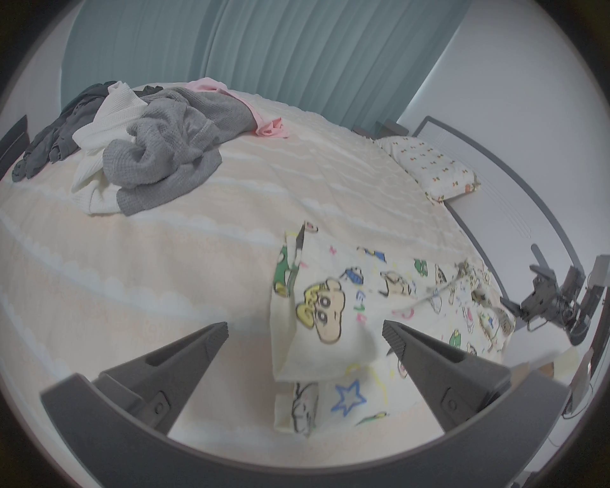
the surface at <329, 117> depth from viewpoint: 118.8 cm
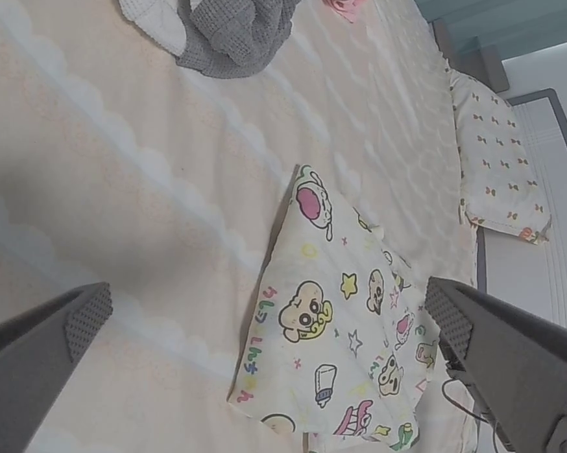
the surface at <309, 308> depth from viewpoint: 24.4 cm
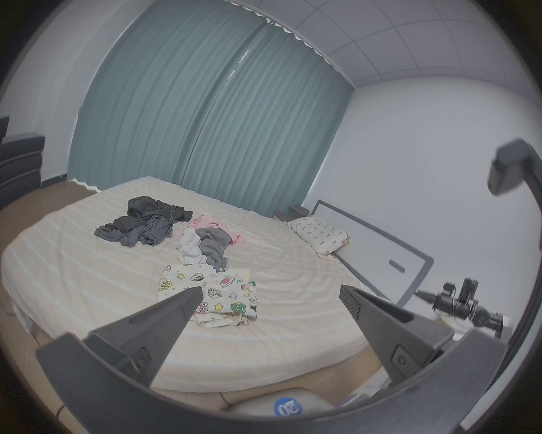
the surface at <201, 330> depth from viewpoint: 29.6 cm
